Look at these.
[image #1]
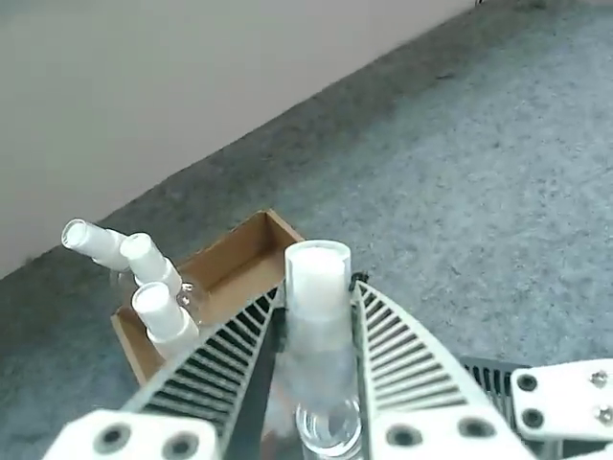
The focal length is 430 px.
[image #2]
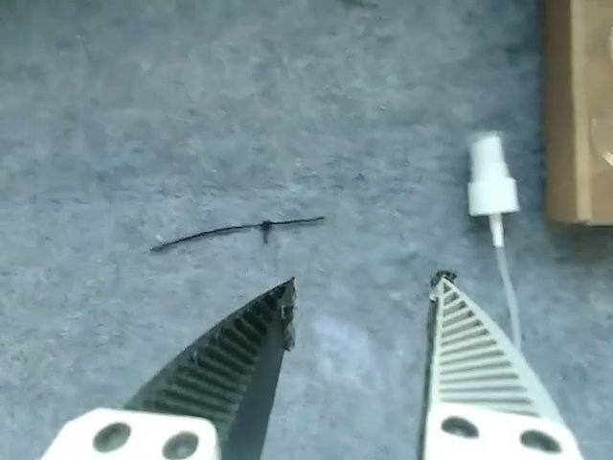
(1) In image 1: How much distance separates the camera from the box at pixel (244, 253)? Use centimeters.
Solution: That's 38.4 cm.
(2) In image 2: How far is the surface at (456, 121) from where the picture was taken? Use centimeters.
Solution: 22.8 cm, roughly.
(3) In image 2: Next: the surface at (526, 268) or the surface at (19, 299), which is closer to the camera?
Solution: The surface at (526, 268).
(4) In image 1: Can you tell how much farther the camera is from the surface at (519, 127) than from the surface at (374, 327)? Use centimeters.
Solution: Roughly 33.1 cm farther from the camera.
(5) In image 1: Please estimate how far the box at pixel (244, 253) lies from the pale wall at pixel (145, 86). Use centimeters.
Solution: Straight line: 19.2 cm.
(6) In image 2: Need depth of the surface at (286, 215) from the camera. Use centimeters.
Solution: Its depth is about 24.9 cm.
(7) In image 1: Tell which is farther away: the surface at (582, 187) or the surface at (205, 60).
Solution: My answer is the surface at (205, 60).
